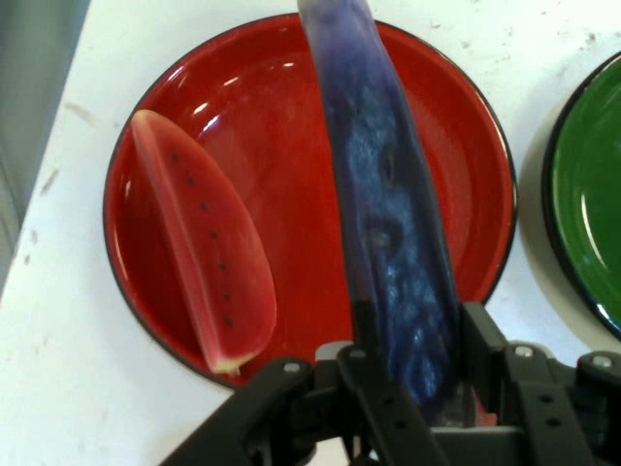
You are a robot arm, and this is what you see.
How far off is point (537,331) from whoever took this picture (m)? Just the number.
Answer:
0.348
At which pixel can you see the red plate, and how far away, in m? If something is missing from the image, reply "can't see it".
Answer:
(291,147), 0.392 m
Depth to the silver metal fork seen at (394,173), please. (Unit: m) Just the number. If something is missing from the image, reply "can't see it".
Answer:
can't see it
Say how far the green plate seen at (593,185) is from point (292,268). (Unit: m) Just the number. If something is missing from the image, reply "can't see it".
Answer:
0.192
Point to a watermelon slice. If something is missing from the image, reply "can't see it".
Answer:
(204,253)
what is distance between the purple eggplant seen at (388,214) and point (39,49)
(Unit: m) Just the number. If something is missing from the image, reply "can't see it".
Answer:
0.472
